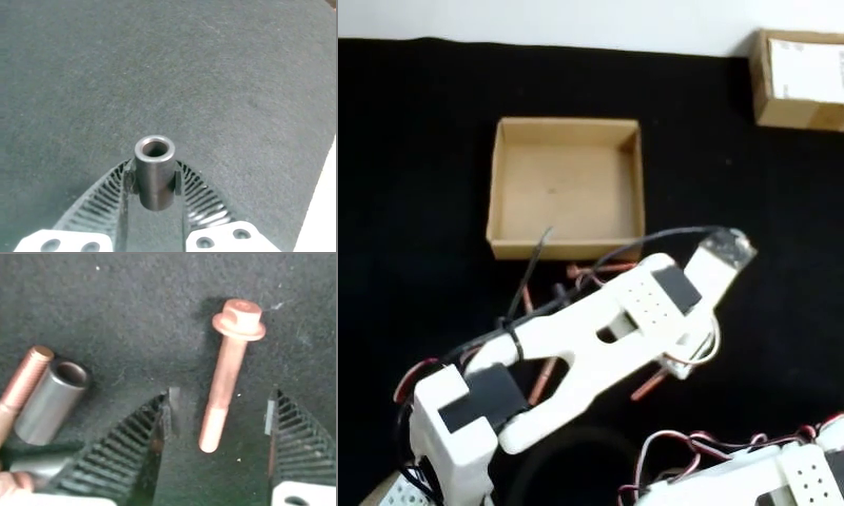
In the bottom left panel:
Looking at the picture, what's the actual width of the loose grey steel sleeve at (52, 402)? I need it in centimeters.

roughly 1.7 centimeters

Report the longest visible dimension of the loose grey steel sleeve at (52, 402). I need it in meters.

It's about 0.041 meters long.

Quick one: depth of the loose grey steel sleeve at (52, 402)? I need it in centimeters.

I'd estimate 13.7 centimeters.

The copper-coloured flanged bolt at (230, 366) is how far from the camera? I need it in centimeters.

It's roughly 13.8 centimeters from the lens.

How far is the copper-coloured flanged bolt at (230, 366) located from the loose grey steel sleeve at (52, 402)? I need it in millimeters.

The distance is about 75 millimeters.

